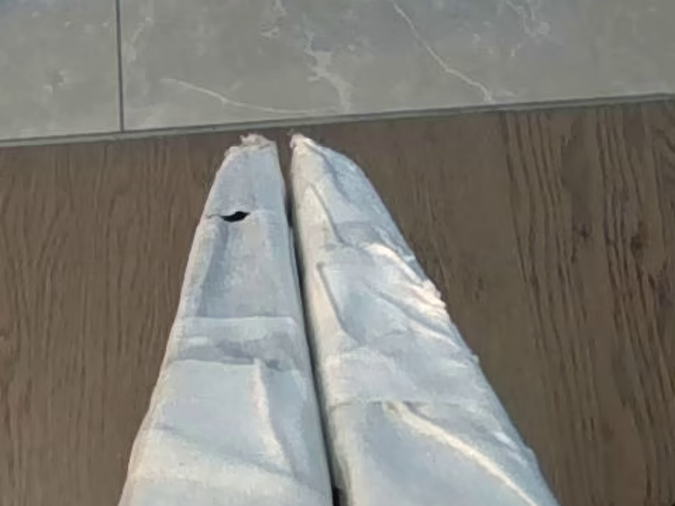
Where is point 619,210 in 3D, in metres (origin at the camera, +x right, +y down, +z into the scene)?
(0.221, -0.035, 0.778)

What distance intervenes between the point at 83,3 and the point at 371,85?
0.863 ft

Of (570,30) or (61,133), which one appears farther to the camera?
(570,30)

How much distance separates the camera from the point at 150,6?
0.786 metres

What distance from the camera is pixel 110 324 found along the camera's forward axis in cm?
70.0

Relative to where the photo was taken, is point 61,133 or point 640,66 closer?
point 61,133

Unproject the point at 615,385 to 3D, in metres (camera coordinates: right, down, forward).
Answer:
(0.205, 0.100, 0.736)

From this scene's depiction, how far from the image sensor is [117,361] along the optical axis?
27.28 inches

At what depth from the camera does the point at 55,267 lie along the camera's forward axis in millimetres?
707

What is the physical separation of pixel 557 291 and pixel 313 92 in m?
0.254

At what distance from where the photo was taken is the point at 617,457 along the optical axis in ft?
2.367

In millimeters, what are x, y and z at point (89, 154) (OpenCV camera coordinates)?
(-208, -82, 738)

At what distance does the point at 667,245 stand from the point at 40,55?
0.542m

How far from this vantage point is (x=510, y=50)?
811mm

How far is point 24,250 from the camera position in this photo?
0.707m

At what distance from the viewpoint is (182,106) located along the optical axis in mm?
761

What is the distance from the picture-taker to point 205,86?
2.521 ft

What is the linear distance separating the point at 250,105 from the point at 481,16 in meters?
0.220

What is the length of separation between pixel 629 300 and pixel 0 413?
1.623ft

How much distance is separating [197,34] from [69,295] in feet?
0.836
